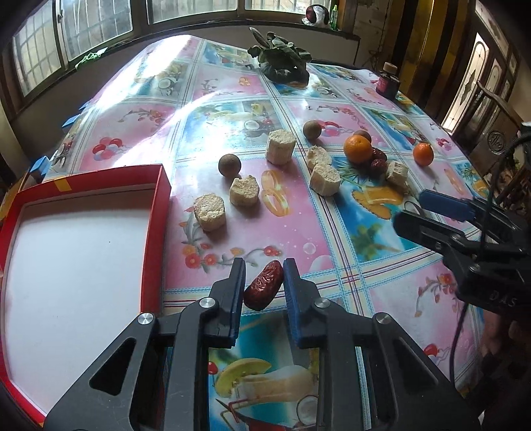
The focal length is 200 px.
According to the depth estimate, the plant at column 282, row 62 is 12.8 inches from the camera.
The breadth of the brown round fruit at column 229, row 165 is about 0.8 inches.
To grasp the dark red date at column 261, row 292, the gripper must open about 0.6 inches.
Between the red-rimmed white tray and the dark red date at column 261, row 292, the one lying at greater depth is the red-rimmed white tray.
